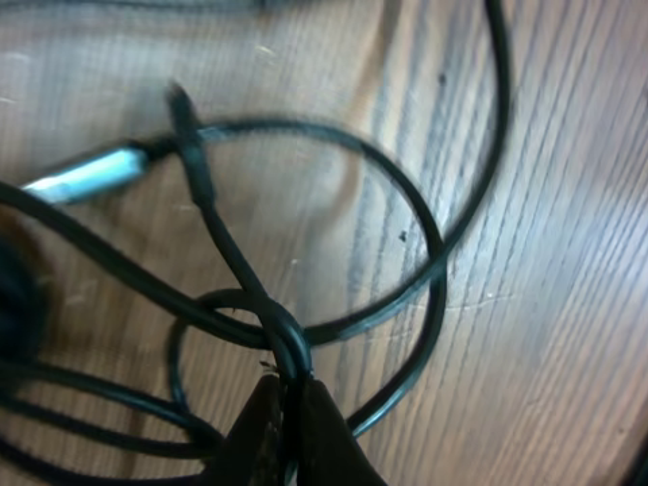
estimated depth of the spot at column 620, row 78: 17 centimetres
depth to the spot at column 192, row 128: 13 centimetres
the spot at column 381, row 377 camera distance: 18 centimetres
nearer of the spot at column 205, row 397 and the spot at column 49, row 88: the spot at column 49, row 88
measured depth of the spot at column 263, row 65: 13 centimetres
